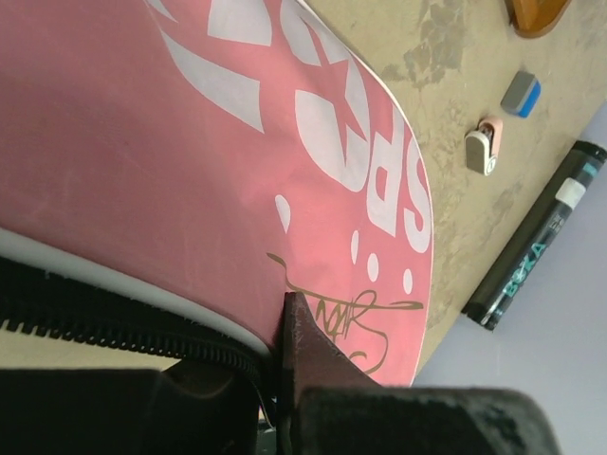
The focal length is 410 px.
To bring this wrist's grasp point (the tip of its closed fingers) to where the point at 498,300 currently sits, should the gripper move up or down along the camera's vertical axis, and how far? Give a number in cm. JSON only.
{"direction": "down", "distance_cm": 10.7}

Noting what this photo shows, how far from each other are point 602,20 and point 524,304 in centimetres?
48.1

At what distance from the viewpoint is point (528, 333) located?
75.1 centimetres

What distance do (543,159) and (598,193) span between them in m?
0.175

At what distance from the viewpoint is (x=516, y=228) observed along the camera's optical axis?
2.507 ft

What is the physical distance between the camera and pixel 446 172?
476mm

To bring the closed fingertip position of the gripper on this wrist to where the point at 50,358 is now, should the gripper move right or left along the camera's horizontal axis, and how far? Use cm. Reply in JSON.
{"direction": "left", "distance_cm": 15.2}

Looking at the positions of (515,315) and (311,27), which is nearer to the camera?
(311,27)

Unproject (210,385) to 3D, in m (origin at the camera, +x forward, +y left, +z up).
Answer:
(0.072, 0.017, -0.028)

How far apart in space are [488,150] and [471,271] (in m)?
0.308

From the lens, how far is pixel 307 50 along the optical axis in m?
0.213

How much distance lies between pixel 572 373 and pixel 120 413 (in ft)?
2.808

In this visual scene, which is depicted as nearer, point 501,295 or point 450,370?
point 501,295

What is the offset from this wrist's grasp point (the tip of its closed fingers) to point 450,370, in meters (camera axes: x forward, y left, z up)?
(0.657, -0.301, -0.258)

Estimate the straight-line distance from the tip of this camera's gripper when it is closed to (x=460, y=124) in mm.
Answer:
376

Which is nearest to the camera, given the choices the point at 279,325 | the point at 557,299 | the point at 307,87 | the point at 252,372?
the point at 252,372

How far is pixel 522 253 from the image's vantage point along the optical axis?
74.2cm

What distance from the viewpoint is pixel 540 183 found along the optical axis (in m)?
0.729

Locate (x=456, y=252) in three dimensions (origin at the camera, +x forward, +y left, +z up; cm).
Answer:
(62.3, -23.5, -3.9)

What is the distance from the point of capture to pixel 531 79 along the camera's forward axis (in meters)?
0.466

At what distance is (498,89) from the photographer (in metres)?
0.466

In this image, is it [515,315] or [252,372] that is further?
[515,315]

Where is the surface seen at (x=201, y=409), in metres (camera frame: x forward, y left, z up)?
(0.041, 0.010, -0.019)

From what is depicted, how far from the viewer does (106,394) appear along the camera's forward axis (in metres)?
0.033

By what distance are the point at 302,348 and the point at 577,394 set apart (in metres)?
0.797

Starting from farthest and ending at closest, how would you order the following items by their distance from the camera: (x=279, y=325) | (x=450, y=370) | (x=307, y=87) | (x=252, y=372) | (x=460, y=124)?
(x=450, y=370) > (x=460, y=124) > (x=307, y=87) > (x=279, y=325) > (x=252, y=372)

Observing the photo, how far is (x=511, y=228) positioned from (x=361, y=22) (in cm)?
58.7
